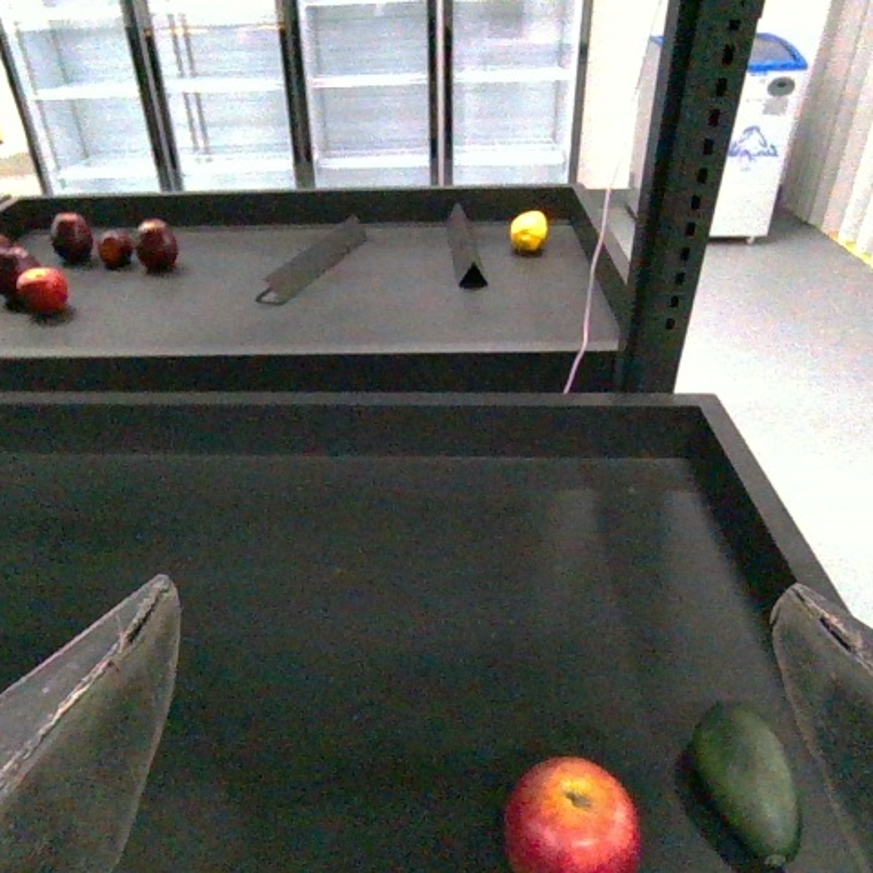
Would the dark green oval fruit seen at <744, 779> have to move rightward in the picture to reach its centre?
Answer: No.
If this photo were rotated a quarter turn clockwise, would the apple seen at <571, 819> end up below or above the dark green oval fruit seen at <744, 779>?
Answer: Above.
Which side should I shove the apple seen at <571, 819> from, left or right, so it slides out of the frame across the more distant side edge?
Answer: Right.
